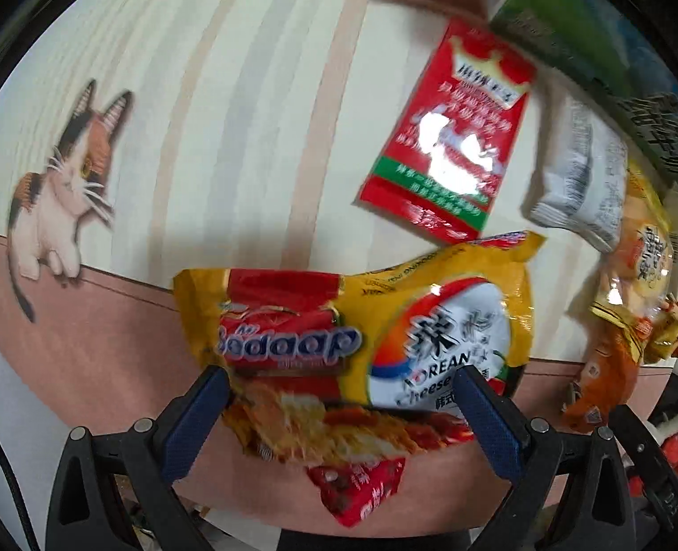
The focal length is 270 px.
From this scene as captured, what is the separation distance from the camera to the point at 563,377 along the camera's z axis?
0.140 meters

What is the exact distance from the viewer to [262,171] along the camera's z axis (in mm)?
126

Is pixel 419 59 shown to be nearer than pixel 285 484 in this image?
Yes

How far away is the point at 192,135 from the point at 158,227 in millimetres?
57

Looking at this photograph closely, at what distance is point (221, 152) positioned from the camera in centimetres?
12.5

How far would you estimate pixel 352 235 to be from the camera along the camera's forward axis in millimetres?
130

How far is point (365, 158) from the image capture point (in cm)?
12.2

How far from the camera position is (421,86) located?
0.359ft

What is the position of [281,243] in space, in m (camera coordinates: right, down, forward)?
(-0.028, -0.016, 0.133)

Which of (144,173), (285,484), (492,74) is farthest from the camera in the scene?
(285,484)

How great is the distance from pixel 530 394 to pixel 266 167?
8.60 inches

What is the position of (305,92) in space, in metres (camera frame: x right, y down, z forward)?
(-0.017, -0.093, 0.116)

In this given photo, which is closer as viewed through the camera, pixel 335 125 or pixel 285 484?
pixel 335 125

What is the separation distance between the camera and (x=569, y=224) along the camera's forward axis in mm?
118

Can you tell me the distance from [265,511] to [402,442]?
0.209 m

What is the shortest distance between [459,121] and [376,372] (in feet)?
0.406

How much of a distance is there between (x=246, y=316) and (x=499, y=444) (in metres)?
0.108

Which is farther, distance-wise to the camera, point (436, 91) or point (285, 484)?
point (285, 484)

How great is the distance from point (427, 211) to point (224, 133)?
11.2 cm

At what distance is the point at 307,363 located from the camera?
0.348 ft

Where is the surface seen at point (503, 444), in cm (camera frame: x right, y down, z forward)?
(5.2, 5.3, 6.3)

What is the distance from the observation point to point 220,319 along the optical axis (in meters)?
0.112

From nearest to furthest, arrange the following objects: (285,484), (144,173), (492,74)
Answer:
(492,74) < (144,173) < (285,484)
